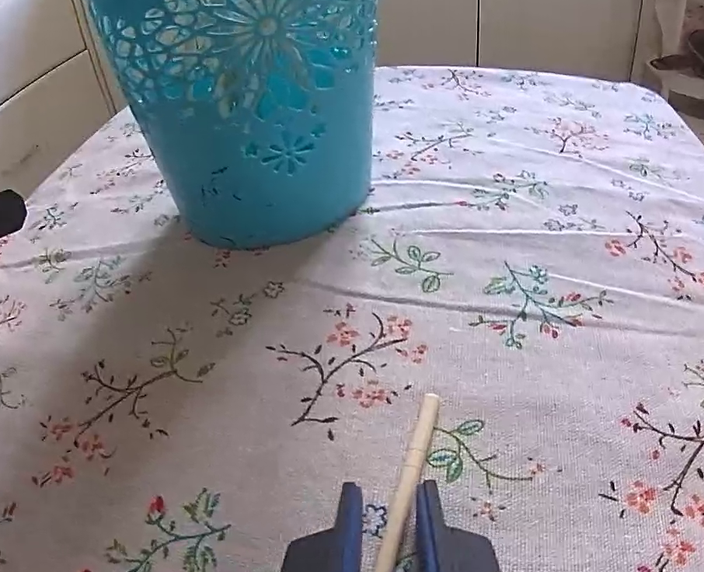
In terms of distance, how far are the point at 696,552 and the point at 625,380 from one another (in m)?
0.064

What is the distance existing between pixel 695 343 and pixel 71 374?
25.2 centimetres

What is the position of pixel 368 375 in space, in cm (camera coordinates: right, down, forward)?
(0.5, 3.0, 15.7)

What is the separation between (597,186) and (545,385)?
5.51 inches

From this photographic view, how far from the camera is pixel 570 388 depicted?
0.142 meters

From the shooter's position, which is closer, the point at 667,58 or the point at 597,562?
the point at 597,562

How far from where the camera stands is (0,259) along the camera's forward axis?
0.849 feet

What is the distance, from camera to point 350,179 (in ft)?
0.717

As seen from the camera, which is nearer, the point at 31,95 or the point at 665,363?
the point at 665,363

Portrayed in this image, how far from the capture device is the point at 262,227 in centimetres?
21.0

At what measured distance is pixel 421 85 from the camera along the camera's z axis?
351mm

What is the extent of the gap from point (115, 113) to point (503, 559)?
5.459ft

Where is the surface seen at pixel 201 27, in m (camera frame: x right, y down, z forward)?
(-0.052, -0.092, 0.143)

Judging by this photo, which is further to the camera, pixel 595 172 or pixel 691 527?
pixel 595 172

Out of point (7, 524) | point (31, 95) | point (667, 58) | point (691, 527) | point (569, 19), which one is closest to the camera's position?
point (691, 527)

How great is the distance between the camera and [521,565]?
102 millimetres

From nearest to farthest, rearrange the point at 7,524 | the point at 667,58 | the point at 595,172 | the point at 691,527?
the point at 691,527, the point at 7,524, the point at 595,172, the point at 667,58

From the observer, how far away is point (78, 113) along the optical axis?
4.044 feet

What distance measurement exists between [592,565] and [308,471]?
3.38 inches

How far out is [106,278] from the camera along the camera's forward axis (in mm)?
220

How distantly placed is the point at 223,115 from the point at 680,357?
0.626ft

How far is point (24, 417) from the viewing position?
0.161 meters

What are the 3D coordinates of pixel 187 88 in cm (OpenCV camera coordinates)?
(-6.1, -7.5, 16.0)
